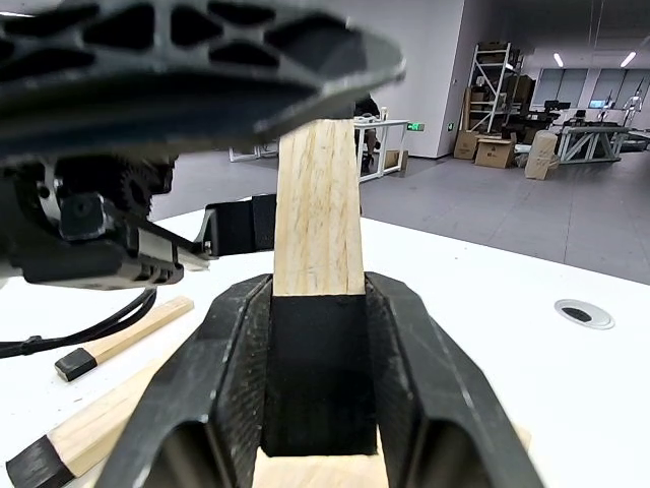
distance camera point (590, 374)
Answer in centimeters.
28.4 cm
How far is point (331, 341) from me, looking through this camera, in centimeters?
8.4 cm
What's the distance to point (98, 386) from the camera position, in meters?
0.271 m
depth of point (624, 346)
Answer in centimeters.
31.6 cm
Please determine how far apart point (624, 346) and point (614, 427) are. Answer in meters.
0.123 m
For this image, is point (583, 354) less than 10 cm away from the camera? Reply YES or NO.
NO
